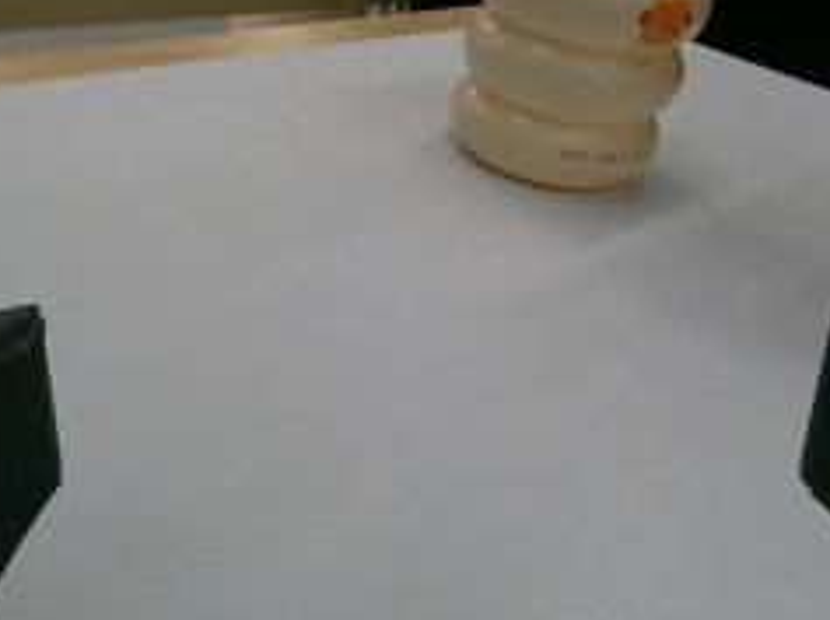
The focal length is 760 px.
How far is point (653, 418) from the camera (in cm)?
23.2
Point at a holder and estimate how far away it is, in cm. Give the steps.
Position in the image: (576, 57)
Opposite edges: (465, 33), (679, 86)
Span in the image = √((679 − 465)² + (86 − 33)²) = 220 px
True span ≈ 9.7 cm
Depth = focal length × true span / span in the image = 760 × 9.7 / 220 = 33.5 cm
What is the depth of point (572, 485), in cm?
20.7
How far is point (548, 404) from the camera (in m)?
0.23
